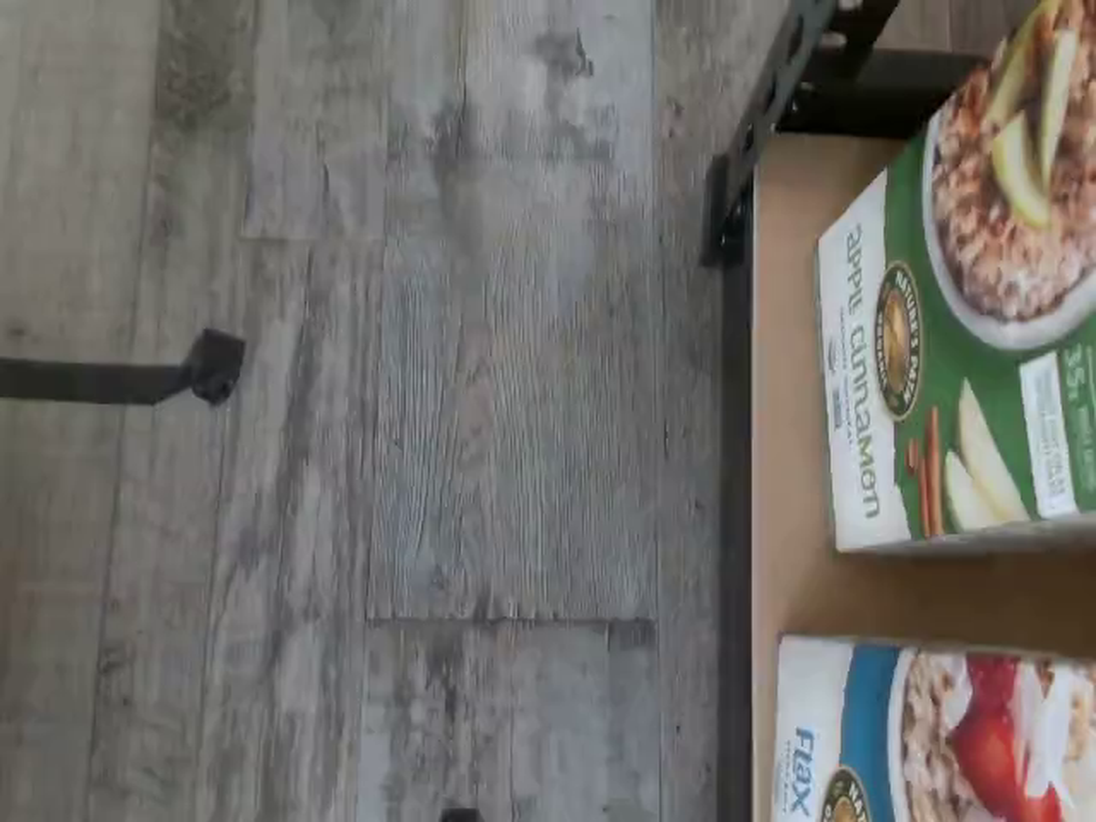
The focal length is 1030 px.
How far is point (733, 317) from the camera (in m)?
0.462
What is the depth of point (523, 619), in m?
0.468
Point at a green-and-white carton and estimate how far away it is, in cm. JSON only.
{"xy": [956, 269], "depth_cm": 28.6}
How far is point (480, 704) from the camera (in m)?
0.460
